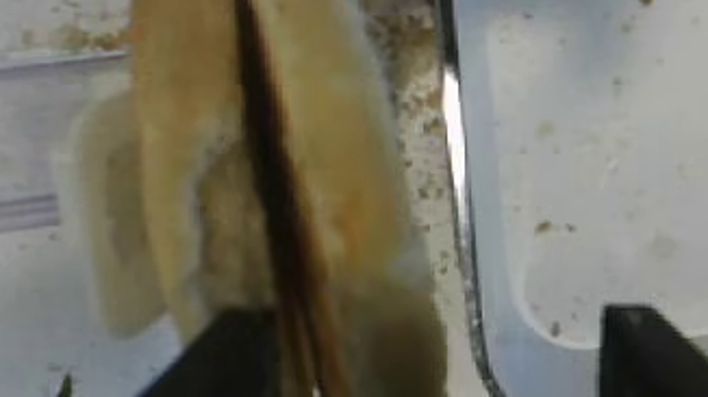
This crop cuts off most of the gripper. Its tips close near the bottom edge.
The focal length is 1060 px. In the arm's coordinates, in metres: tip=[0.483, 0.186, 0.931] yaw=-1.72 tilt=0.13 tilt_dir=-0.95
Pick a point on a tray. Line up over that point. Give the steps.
Tray: at (463, 233)
Going straight down, the gripper lands at: (436, 358)
Gap right in the picture ≈ 0.015 m
Gap up in the picture ≈ -0.016 m (measured in the arm's xy plane; from this camera angle, the point appears above the landing spot)
Picture right, in the arm's axes = (cos(yaw), sin(yaw)) = (cos(-1.72), sin(-1.72)) = (-0.149, -0.989)
Picture up, in the arm's axes = (-sin(yaw), cos(yaw)) = (0.989, -0.149)
Move = gap right × picture right + gap up × picture up = 0.015 × (-0.149, -0.989) + (-0.016) × (0.989, -0.149) = (-0.018, -0.012) m
Target = tip + move = (0.483, 0.186) + (-0.018, -0.012) = (0.465, 0.174) m
Distance to move = √((-0.018)² + (-0.012)²) = 0.022 m
Already lined up (within 0.02 m)? 0.022 ≥ 0.02, so no
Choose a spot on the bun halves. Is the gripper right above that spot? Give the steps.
Bun halves: at (342, 178)
Going straight down, the gripper lands at: (436, 358)
Gap right in the picture ≈ -0.010 m
Gap up in the picture ≈ 0.023 m
Picture right, in the arm's axes = (cos(yaw), sin(yaw)) = (cos(-1.72), sin(-1.72)) = (-0.149, -0.989)
Picture up, in the arm's axes = (-sin(yaw), cos(yaw)) = (0.989, -0.149)
Move = gap right × picture right + gap up × picture up = -0.010 × (-0.149, -0.989) + 0.023 × (0.989, -0.149) = (0.024, 0.006) m
Target = tip + move = (0.483, 0.186) + (0.024, 0.006) = (0.507, 0.192) m
Distance to move = √(0.024² + 0.006²) = 0.025 m
Lined up (within 0.02 m)? 0.025 ≥ 0.02, so no
